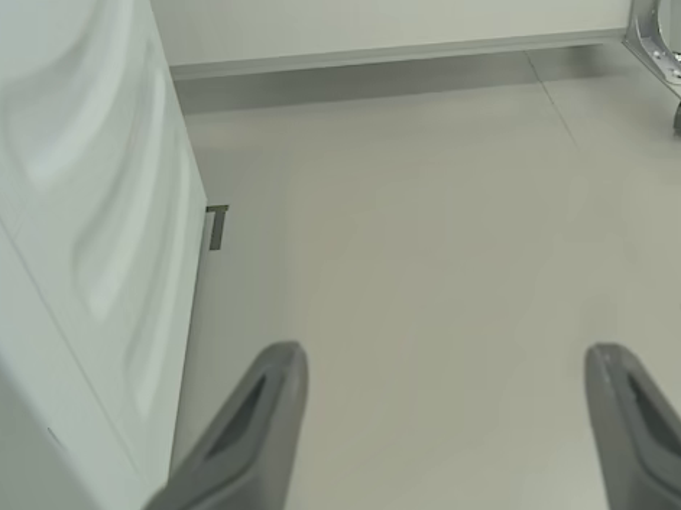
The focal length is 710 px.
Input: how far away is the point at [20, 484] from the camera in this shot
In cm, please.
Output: 37.5
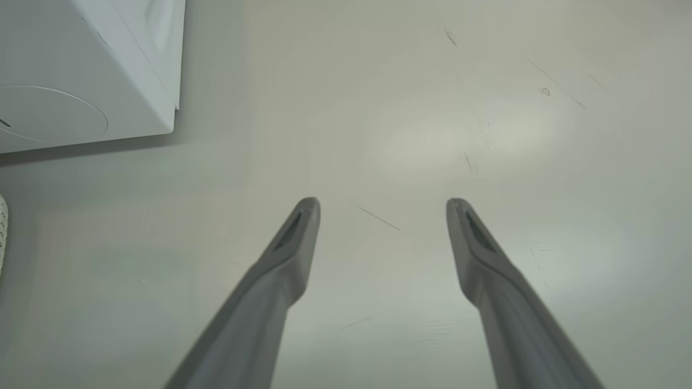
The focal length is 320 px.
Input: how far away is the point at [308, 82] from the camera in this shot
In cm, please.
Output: 50.2
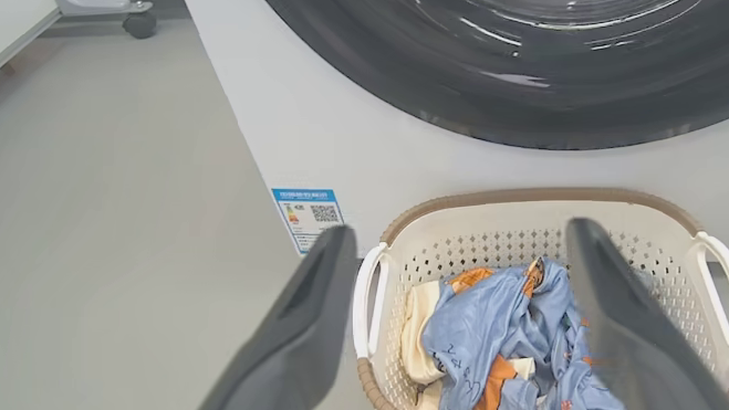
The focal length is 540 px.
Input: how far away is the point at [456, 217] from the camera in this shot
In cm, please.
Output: 51.2
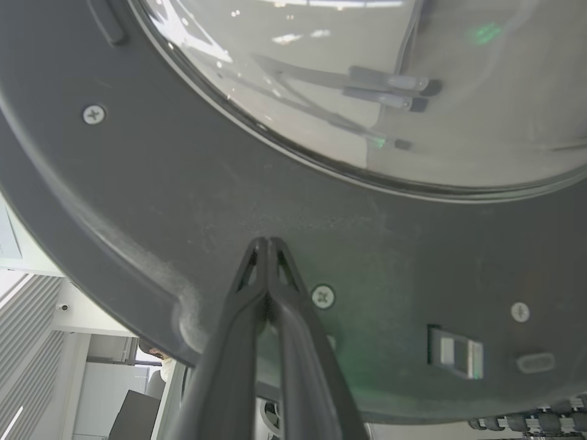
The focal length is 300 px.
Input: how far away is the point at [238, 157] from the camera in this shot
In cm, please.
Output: 12.1
